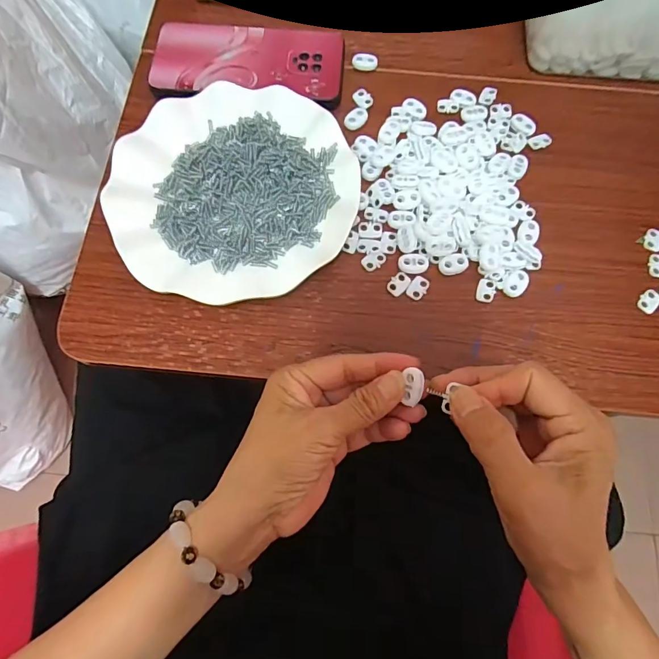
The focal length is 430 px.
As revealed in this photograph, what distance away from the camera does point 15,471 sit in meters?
0.70

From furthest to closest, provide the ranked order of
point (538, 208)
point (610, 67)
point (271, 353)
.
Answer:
point (610, 67) → point (538, 208) → point (271, 353)

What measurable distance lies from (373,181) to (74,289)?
24.3 centimetres

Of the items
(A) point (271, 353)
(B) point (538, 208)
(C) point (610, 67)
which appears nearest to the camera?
(A) point (271, 353)

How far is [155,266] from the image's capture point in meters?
0.31

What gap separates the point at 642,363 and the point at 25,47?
72.4cm

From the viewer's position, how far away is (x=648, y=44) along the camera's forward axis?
358mm

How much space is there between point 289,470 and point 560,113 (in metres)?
0.37

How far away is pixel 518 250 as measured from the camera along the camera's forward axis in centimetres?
32.9

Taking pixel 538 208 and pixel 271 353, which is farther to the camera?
pixel 538 208

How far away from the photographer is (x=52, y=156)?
567mm

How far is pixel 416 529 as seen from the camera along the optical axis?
15.35 inches

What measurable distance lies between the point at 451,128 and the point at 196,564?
0.36 meters

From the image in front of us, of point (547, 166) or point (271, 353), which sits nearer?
point (271, 353)

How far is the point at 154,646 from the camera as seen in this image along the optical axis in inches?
9.35

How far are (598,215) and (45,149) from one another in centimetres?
63.4

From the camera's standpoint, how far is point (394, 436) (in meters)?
0.26

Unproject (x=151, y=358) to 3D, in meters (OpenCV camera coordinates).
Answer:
(-0.129, 0.021, 0.312)

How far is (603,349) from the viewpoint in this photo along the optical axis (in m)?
0.32

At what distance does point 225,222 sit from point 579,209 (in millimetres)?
282

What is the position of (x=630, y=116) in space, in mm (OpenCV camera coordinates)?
(263, -186, 377)

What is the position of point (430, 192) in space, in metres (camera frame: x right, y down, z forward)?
(0.078, -0.106, 0.334)

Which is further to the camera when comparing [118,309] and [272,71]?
[272,71]
